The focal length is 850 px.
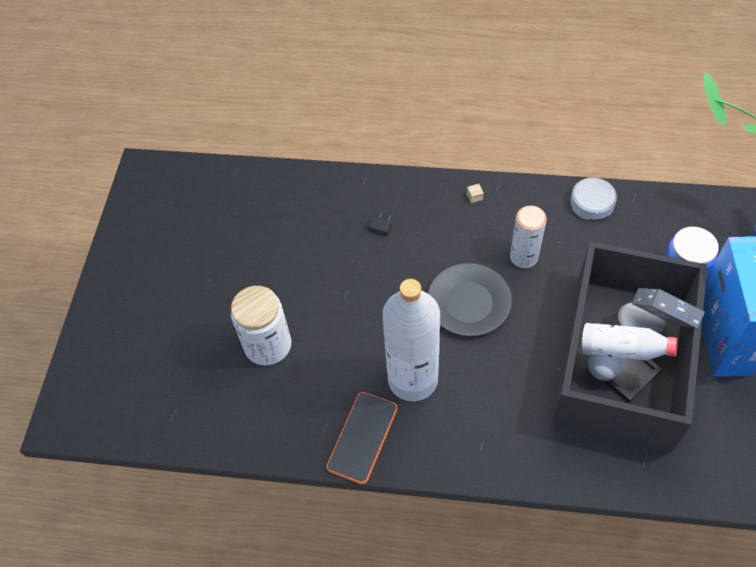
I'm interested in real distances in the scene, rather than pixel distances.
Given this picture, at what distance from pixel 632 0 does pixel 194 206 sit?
186.1 cm

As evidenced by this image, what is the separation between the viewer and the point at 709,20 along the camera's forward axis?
280.8 cm

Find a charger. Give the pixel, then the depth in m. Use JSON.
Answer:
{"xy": [380, 225], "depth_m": 1.655}

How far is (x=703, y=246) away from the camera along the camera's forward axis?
1.493 metres

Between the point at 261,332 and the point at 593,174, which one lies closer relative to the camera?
the point at 261,332

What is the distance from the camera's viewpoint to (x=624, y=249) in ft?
4.862

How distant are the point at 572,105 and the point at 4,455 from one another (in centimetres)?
189.0

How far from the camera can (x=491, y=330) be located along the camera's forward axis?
5.014ft

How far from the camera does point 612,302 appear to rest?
5.126 ft

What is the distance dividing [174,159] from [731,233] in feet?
3.690

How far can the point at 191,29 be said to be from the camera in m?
2.899

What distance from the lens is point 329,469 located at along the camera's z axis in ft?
4.652

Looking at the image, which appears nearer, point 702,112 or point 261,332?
point 261,332

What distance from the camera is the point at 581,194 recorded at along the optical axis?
165.1 cm

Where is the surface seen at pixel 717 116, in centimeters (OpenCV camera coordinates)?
(54.4, -26.7, 137.1)

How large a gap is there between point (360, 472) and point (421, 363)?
0.709 ft

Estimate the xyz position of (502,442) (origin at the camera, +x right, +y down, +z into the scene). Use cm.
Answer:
(20.9, 26.7, 143.7)
